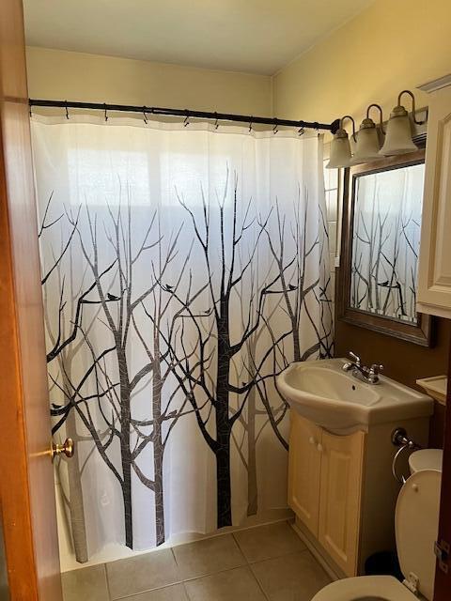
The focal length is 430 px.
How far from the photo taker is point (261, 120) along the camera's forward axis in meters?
2.01

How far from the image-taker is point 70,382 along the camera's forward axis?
1.93m

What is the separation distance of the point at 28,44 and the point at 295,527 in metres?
2.94

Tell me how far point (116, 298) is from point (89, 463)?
31.3 inches

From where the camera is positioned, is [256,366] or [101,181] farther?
[256,366]

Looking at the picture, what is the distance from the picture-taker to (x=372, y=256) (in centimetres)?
202

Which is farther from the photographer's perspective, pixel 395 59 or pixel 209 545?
pixel 209 545

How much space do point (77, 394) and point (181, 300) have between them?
638mm

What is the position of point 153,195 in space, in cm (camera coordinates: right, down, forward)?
(-32, -46, 189)

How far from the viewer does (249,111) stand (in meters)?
2.67

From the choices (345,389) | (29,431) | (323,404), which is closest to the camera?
(29,431)

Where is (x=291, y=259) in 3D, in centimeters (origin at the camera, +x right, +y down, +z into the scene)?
(34, -21, 217)

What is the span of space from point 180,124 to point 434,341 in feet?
4.62

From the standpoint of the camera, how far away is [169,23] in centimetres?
204

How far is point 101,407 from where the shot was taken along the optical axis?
1974 mm

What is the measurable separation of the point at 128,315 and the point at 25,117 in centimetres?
103

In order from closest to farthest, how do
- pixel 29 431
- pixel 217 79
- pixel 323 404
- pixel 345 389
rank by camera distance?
1. pixel 29 431
2. pixel 323 404
3. pixel 345 389
4. pixel 217 79

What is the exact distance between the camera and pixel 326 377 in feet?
6.85

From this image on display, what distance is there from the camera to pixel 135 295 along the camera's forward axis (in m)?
1.93

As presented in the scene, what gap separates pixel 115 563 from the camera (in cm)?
214

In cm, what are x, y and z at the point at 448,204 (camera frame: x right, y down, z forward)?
(68, -29, 131)

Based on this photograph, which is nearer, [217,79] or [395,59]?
[395,59]

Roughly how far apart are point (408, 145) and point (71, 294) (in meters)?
1.50
